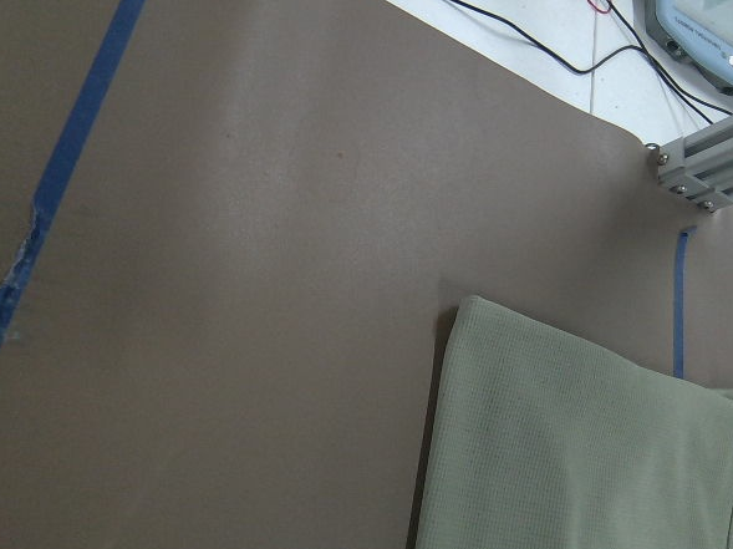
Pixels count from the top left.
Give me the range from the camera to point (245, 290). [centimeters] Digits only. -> 27.6
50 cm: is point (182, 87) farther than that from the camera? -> No
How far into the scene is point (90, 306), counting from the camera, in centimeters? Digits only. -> 24.4
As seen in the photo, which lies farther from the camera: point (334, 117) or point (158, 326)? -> point (334, 117)
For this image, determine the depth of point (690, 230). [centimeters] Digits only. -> 44.5
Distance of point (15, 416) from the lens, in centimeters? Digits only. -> 22.3
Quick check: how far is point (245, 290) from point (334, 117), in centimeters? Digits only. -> 11.2
